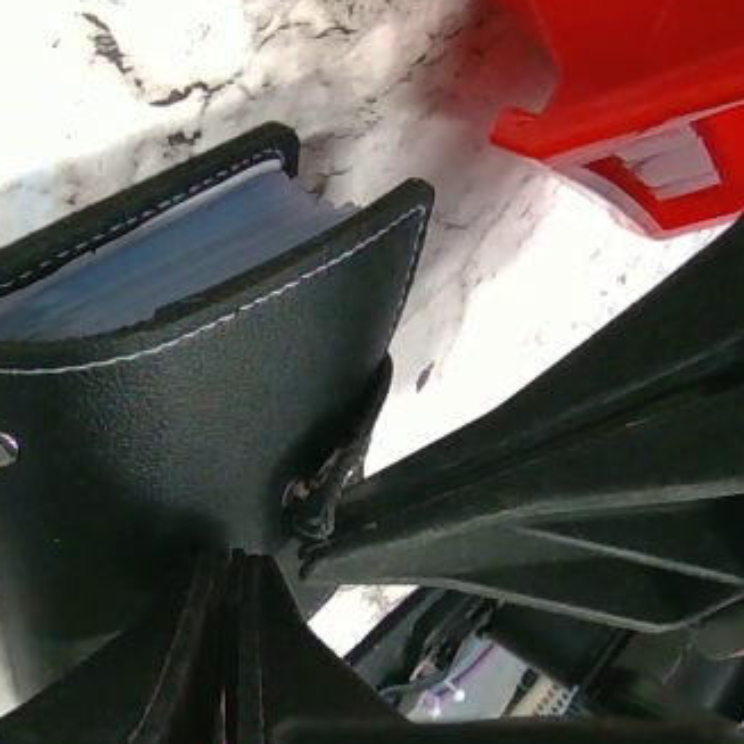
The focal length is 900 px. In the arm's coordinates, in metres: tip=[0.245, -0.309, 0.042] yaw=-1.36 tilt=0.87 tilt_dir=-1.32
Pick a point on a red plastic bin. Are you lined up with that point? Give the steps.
Red plastic bin: at (708, 37)
Where the gripper would land if lowered vertically: (111, 488)
Error right in the image ≈ 0.088 m
Error up in the image ≈ 0.066 m
Image right, in the arm's axes = (cos(yaw), sin(yaw)) = (cos(-1.36), sin(-1.36)) = (0.209, -0.978)
Image up, in the arm's axes = (-sin(yaw), cos(yaw)) = (0.978, 0.209)
Move = error right × image right + error up × image up = 0.088 × (0.209, -0.978) + 0.066 × (0.978, 0.209) = (0.083, -0.072) m
Target = tip + move = (0.245, -0.309) + (0.083, -0.072) = (0.328, -0.381) m
Length of the move = √(0.083² + (-0.072)²) = 0.110 m
Lined up (within 0.02 m)? 0.110 ≥ 0.02, so no
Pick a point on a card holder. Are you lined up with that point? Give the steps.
Card holder: at (121, 449)
Where the gripper would land if lowered vertically: (111, 488)
Error right in the image ≈ -0.013 m
Error up in the image ≈ 0.038 m
Image right, in the arm's axes = (cos(yaw), sin(yaw)) = (cos(-1.36), sin(-1.36)) = (0.209, -0.978)
Image up, in the arm's axes = (-sin(yaw), cos(yaw)) = (0.978, 0.209)
Move = error right × image right + error up × image up = -0.013 × (0.209, -0.978) + 0.038 × (0.978, 0.209) = (0.034, 0.021) m
Target = tip + move = (0.245, -0.309) + (0.034, 0.021) = (0.279, -0.288) m
Length of the move = √(0.034² + 0.021²) = 0.040 m
Lined up (within 0.02 m)? 0.040 ≥ 0.02, so no
